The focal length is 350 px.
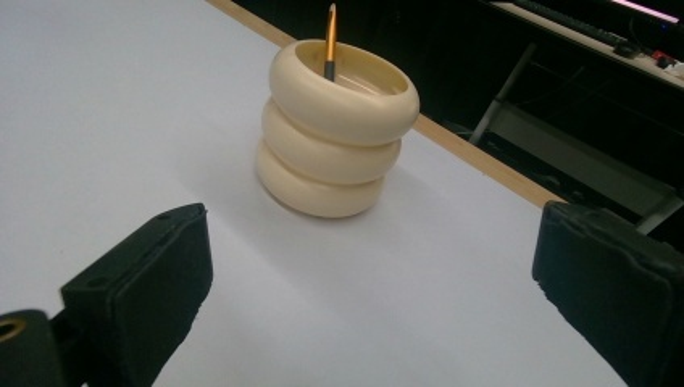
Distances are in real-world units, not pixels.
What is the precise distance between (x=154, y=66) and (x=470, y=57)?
73.82 inches

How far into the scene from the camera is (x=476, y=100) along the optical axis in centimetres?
198.4

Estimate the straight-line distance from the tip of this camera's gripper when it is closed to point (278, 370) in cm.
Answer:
10.8

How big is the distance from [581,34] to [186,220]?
1.461 m

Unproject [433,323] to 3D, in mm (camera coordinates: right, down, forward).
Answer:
(58, 82, 220)

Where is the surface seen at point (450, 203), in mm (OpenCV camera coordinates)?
(102, 10, 327)

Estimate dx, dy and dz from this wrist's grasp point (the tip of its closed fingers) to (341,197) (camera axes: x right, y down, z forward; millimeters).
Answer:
(-9, -4, 131)

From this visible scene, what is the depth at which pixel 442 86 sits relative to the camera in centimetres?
204.1

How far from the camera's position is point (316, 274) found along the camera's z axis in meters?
0.222

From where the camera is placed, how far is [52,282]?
0.170 m

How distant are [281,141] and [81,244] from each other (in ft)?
0.412

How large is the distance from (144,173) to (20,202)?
6.6 centimetres

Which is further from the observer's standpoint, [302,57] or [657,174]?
[657,174]

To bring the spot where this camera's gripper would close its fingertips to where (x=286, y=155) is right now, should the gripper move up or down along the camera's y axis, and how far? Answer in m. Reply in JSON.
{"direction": "up", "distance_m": 0.031}

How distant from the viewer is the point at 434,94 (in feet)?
6.850

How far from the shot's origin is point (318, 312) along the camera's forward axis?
203 millimetres

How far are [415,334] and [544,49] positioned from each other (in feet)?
3.280

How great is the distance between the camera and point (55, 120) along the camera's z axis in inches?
10.05

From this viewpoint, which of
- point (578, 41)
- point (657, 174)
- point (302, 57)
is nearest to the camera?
point (302, 57)

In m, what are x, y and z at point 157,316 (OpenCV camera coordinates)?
(-0.036, 0.024, 0.068)

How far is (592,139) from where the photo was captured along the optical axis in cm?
153.2

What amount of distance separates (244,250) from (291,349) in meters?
0.068

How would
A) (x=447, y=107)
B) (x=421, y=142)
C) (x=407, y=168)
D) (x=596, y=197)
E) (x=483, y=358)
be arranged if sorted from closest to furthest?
(x=483, y=358), (x=407, y=168), (x=421, y=142), (x=596, y=197), (x=447, y=107)

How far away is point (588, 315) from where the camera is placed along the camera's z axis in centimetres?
7.3

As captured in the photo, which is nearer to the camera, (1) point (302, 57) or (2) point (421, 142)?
(1) point (302, 57)

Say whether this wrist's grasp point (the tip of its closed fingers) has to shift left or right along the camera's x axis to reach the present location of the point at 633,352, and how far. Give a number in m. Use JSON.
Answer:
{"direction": "right", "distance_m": 0.045}

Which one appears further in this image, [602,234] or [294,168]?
[294,168]
